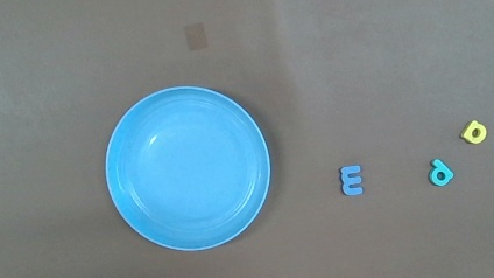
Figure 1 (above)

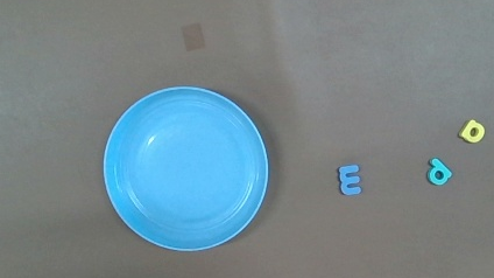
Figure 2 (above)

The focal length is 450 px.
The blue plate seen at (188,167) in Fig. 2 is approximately 19.7 cm in width.
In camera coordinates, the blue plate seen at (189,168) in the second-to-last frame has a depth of 56.1 cm.
